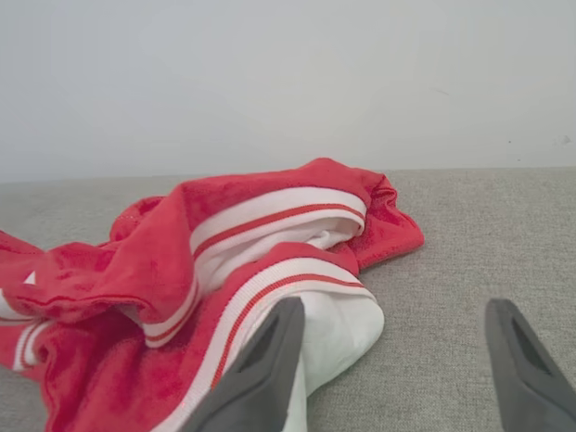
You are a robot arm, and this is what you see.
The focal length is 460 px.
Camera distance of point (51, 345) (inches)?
8 in

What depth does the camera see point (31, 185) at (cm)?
52 cm

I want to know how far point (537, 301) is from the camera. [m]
0.21 m

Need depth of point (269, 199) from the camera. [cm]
24 cm

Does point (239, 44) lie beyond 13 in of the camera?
Yes

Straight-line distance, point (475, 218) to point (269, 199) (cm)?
14 cm

